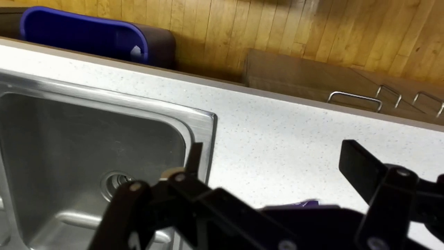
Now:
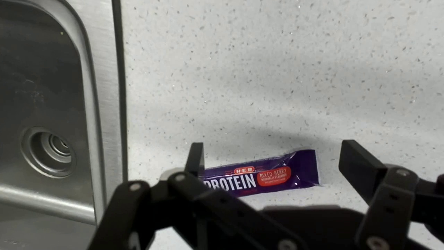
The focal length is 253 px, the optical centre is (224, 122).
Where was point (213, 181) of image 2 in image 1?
hidden
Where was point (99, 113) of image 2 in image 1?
hidden
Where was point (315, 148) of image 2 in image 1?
[318, 198]
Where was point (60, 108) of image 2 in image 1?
[136, 160]
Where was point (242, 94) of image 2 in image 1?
[278, 170]
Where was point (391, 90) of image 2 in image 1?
hidden
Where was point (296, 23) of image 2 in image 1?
[309, 139]
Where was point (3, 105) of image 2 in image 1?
[93, 157]
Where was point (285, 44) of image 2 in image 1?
[303, 148]
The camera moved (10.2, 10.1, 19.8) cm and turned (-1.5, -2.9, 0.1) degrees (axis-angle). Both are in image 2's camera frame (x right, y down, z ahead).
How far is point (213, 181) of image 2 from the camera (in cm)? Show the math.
Same point in image 1: hidden, so can't triangulate
Depth by eye ~ 27.7 cm
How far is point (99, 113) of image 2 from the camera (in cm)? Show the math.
Same point in image 1: hidden, so can't triangulate
Depth by eye ~ 28.1 cm
